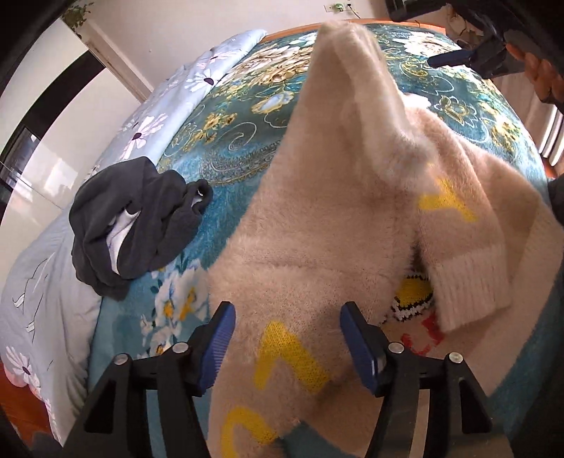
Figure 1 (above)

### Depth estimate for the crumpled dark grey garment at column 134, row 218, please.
approximately 248 millimeters

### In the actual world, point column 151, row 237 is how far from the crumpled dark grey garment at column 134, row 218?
approximately 39 millimeters

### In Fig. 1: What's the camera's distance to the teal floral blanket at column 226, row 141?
approximately 345 millimeters

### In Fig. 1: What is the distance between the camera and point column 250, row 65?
approximately 503 millimeters

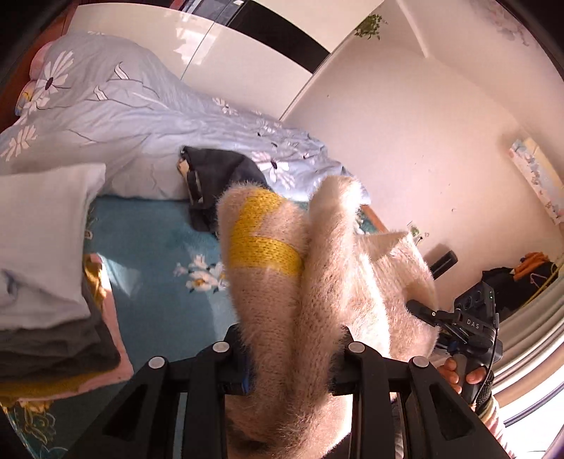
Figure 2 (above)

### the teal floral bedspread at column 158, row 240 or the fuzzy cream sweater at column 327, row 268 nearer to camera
the fuzzy cream sweater

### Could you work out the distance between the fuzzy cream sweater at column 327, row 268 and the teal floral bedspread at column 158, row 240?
approximately 450 millimeters

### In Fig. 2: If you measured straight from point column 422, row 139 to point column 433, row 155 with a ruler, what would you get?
approximately 198 millimeters

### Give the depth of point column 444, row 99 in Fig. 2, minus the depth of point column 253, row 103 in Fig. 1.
1064 millimeters

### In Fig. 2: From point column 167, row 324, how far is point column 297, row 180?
approximately 759 millimeters

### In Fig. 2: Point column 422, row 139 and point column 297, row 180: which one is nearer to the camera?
point column 297, row 180

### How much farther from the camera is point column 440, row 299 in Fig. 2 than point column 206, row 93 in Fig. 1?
1360 millimeters

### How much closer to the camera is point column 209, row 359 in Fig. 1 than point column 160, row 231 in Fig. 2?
372 millimeters

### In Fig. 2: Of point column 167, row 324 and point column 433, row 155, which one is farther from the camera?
point column 433, row 155

